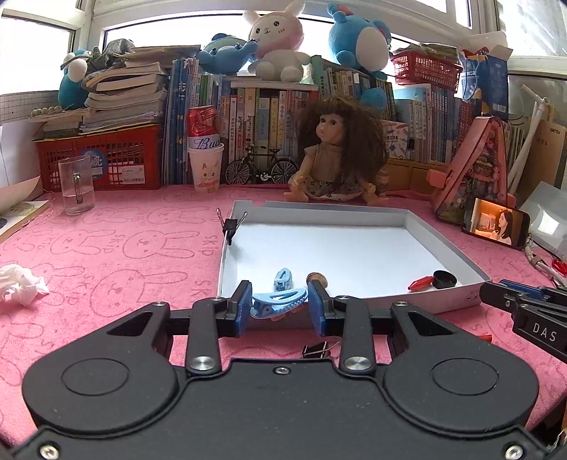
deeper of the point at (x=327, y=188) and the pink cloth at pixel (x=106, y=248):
The point at (x=327, y=188)
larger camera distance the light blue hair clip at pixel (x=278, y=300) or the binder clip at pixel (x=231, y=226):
The binder clip
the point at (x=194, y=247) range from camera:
32.9 centimetres
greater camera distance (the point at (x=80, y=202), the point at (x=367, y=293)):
The point at (x=80, y=202)
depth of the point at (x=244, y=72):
61.5 centimetres
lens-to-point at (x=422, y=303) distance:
21.9 centimetres
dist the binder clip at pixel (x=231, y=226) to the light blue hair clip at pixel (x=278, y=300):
17.0 centimetres
